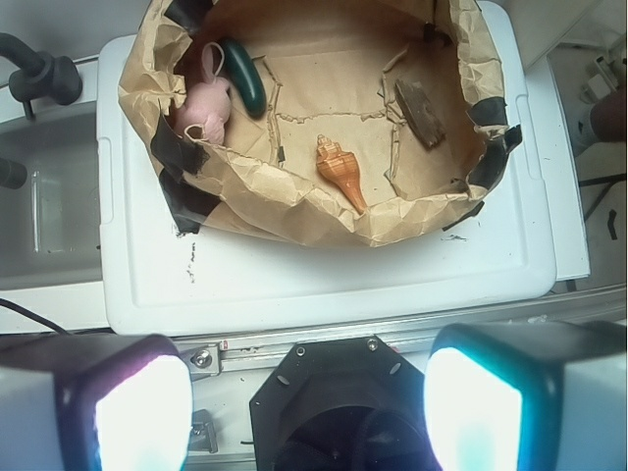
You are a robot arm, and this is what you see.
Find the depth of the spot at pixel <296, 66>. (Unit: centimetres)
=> About 29.3 centimetres
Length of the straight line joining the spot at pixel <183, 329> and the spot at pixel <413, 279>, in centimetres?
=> About 21.5 centimetres
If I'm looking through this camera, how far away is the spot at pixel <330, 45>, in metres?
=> About 0.292 metres
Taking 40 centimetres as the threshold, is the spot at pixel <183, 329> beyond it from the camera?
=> No
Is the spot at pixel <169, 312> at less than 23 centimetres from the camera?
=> No
